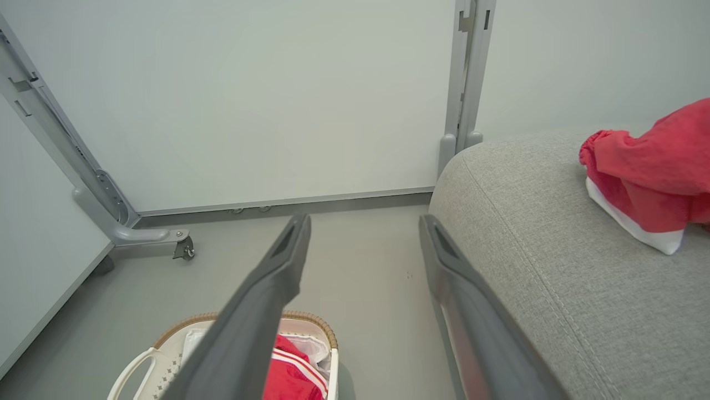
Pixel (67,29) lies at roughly 538 mm from the camera.
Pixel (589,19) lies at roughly 544 mm from the camera.
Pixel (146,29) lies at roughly 547 mm from the camera.
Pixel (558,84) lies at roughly 623 mm from the camera.
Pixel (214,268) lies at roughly 723 mm from the camera.
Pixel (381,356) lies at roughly 506 mm from the camera.
